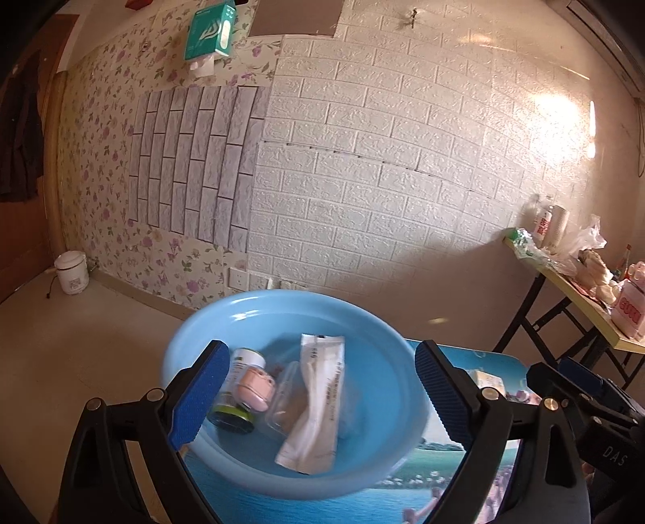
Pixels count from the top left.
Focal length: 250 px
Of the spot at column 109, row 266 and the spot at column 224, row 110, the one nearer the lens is the spot at column 224, row 110.
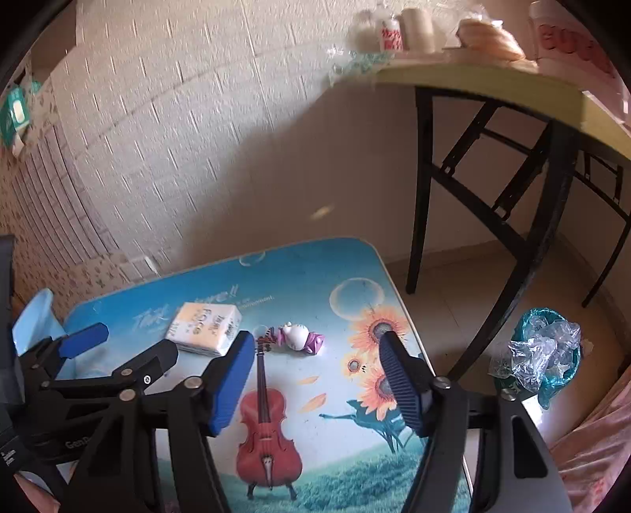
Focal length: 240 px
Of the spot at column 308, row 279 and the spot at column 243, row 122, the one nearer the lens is the spot at column 308, row 279.
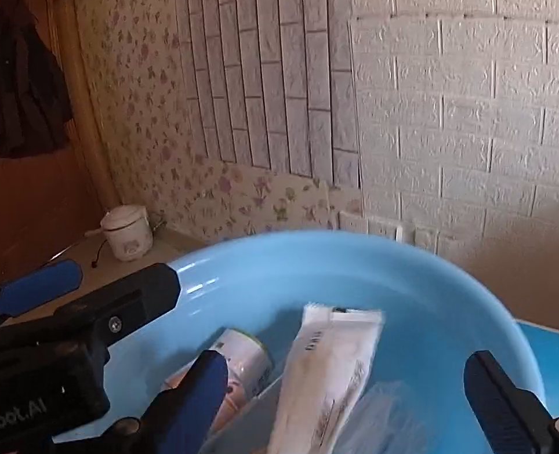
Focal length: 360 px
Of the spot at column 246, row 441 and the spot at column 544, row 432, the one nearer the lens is the spot at column 544, row 432.
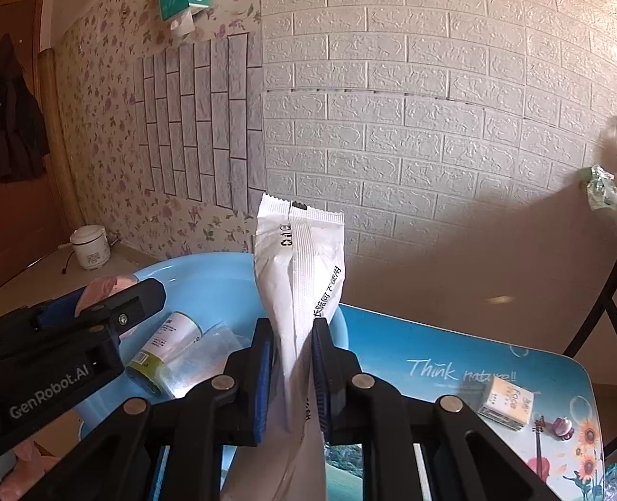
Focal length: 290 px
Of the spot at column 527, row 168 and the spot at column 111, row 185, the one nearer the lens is the spot at column 527, row 168.
